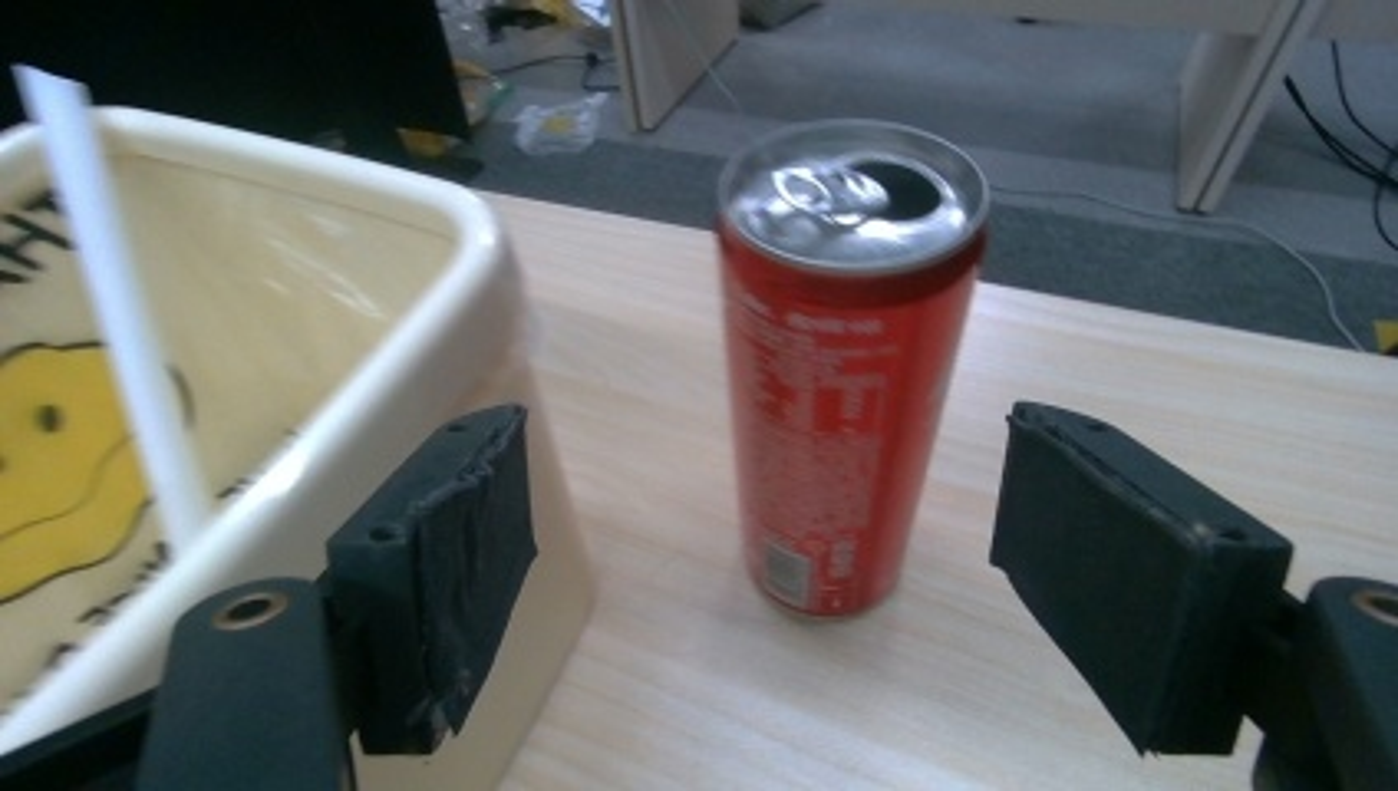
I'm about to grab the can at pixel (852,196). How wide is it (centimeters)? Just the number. 5.0
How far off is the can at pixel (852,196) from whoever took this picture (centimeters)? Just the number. 14.8
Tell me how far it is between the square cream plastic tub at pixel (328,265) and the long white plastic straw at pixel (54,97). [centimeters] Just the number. 7.6
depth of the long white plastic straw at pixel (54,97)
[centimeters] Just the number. 18.2
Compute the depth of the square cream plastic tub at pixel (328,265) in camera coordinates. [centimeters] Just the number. 19.6
